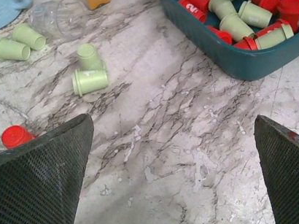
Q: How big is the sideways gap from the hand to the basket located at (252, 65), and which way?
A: right: 9.5 cm
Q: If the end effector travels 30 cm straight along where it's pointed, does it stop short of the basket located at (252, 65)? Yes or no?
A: no
